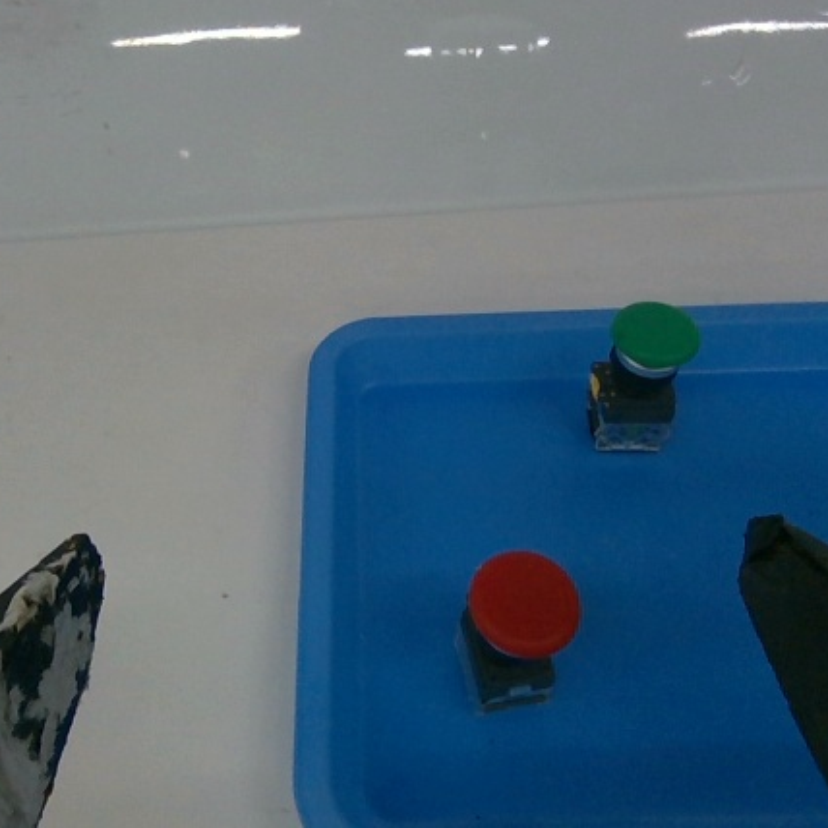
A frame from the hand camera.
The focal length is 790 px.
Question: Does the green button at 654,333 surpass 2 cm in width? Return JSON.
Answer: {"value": true}

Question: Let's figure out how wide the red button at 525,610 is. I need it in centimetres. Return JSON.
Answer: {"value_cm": 3.7}

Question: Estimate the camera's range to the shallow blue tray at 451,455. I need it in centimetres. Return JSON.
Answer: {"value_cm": 39.4}

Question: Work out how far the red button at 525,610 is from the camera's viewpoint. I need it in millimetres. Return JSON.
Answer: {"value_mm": 264}

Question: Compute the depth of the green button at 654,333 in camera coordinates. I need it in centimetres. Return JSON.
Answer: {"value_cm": 34.1}

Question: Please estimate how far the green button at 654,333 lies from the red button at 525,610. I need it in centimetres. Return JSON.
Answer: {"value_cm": 14.6}

